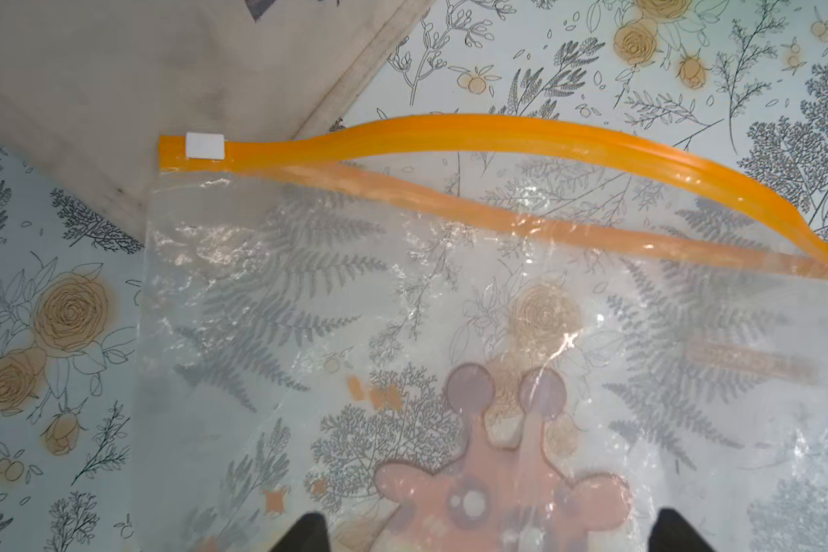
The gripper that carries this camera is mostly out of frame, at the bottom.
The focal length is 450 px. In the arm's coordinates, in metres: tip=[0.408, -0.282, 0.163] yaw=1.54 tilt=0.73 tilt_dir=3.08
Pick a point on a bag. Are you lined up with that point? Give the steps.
Bag: at (469, 370)
Where the gripper would land, going straight down: (475, 458)
Offset right in the picture: about -0.003 m
Offset up in the picture: about 0.042 m
Picture right, in the arm's axes = (cos(yaw), sin(yaw)) = (cos(1.54), sin(1.54)) = (0.031, 1.000)
Picture up, in the arm's axes = (-sin(yaw), cos(yaw)) = (-1.000, 0.031)
Move = offset right * picture right + offset up * picture up = -0.003 * (0.031, 1.000) + 0.042 * (-1.000, 0.031) = (-0.042, -0.002) m
Goal = tip + move = (0.408, -0.282) + (-0.042, -0.002) = (0.366, -0.284) m
Length of the move = sqrt((-0.042)^2 + (-0.002)^2) = 0.042 m
Lined up (within 0.02 m)? 0.042 >= 0.02, so no
